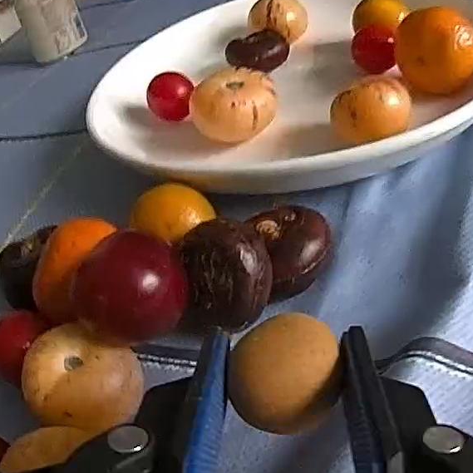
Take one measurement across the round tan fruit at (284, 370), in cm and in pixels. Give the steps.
Physical size ≈ 2.8 cm
Edges: (284, 313), (284, 435)
Size in the image = 435 − 313 = 122 px
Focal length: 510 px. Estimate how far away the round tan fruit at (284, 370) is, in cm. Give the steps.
Distance = focal length × physical size / size in the image = 510 × 2.8 / 122 = 11.7 cm
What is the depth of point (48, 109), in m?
0.401
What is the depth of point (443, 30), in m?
0.243
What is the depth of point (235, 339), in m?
0.180
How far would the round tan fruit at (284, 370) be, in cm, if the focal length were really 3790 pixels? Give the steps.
Distance = focal length × physical size / size in the image = 3790 × 2.8 / 122 = 87.0 cm
